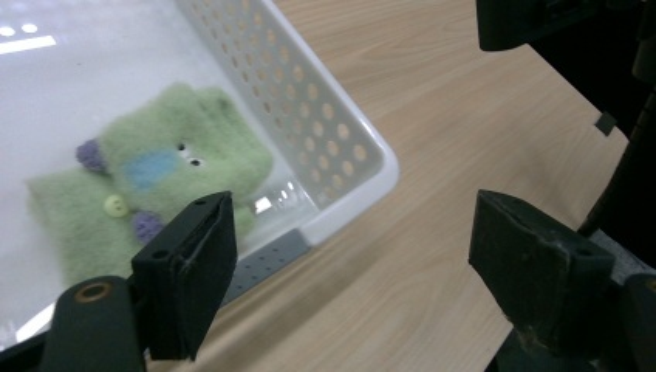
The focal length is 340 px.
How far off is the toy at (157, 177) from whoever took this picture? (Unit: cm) 16cm
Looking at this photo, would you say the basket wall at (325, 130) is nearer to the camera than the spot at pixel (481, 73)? yes
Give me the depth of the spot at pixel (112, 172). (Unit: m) 0.16m
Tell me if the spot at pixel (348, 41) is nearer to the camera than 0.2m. no
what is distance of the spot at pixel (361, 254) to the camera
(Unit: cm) 23cm
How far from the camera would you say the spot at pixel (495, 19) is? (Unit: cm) 13cm
